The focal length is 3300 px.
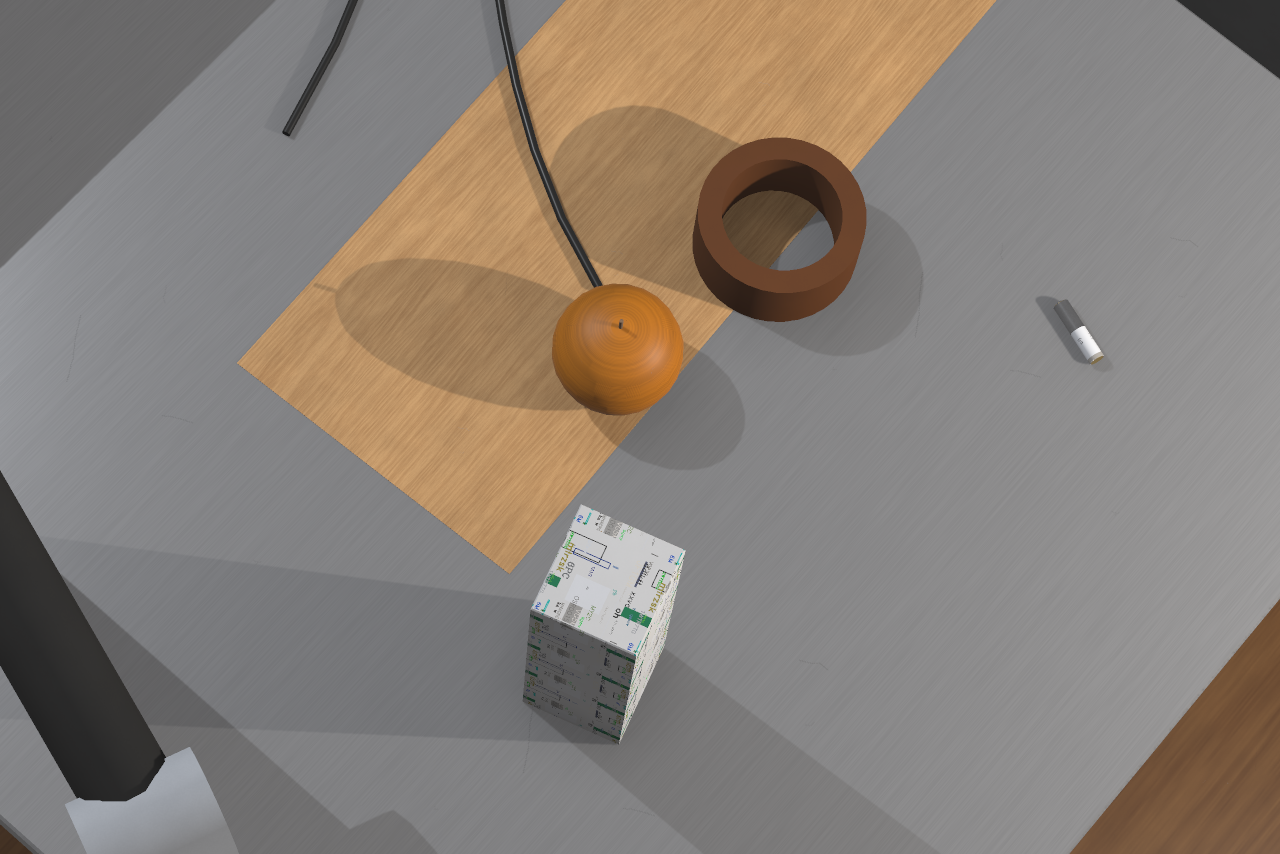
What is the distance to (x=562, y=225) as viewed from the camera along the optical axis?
82.65 inches

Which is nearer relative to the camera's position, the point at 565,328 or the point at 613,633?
the point at 613,633

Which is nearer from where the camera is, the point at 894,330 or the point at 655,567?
the point at 655,567

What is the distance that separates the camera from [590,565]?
5.988 ft

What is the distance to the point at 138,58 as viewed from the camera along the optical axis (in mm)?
2129

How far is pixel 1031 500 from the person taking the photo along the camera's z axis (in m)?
2.06

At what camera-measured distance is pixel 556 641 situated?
184.9 centimetres

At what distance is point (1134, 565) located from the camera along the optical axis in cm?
204.8

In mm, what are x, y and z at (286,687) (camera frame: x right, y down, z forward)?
(-214, 157, 1990)

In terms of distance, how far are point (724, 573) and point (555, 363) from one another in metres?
0.17

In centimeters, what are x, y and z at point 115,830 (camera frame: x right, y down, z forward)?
(-24.1, 18.6, 151.6)

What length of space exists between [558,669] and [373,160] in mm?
397

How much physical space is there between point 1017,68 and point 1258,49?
537 mm

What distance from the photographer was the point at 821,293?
206.3 cm

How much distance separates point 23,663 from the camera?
5.011 ft

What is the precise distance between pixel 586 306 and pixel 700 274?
11.2 cm

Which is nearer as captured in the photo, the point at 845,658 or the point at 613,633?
the point at 613,633
